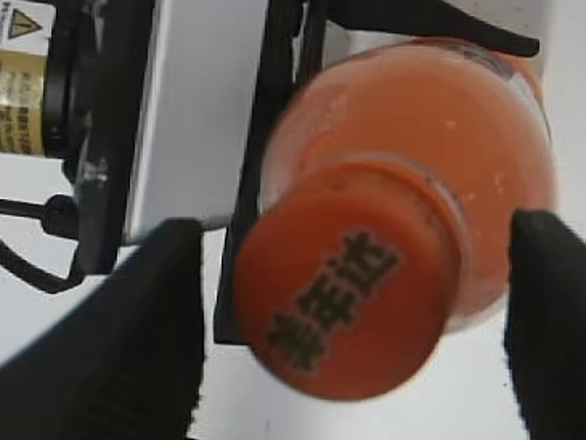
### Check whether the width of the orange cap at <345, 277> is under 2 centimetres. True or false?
False

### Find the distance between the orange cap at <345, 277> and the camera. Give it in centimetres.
10 centimetres

